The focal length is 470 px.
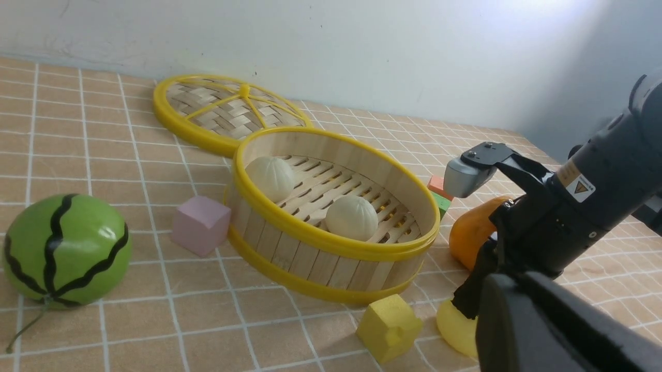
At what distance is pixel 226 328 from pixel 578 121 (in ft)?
3.87

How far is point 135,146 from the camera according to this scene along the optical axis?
53.2cm

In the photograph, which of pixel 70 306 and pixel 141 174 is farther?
pixel 141 174

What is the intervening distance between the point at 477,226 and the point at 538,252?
16.1cm

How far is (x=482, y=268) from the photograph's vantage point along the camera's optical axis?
39.4 centimetres

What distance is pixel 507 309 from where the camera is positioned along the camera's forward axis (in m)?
0.10

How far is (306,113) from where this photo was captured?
2.609 ft

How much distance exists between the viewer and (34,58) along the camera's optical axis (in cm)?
63.4

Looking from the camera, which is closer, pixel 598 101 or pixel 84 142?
pixel 84 142

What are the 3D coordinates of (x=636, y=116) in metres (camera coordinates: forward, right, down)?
(0.309, 0.200, -0.050)

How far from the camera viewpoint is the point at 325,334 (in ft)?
1.27

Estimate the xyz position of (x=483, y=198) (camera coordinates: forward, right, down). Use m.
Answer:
(0.748, 0.239, 0.010)

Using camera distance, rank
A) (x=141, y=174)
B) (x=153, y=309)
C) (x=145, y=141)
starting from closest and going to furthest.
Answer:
(x=153, y=309), (x=141, y=174), (x=145, y=141)

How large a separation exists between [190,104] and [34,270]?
1.213 ft

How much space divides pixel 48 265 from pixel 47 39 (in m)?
0.47

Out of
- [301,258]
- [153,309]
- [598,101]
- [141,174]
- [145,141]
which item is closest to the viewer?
[153,309]

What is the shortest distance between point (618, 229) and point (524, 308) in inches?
34.52

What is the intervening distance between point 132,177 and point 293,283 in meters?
0.21

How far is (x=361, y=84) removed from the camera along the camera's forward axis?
88.5 centimetres

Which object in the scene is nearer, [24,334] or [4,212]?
[24,334]

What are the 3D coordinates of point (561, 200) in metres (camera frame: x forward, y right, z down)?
(0.342, 0.165, 0.006)

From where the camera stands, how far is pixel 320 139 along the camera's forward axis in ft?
1.89

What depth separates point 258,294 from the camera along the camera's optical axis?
0.40 metres
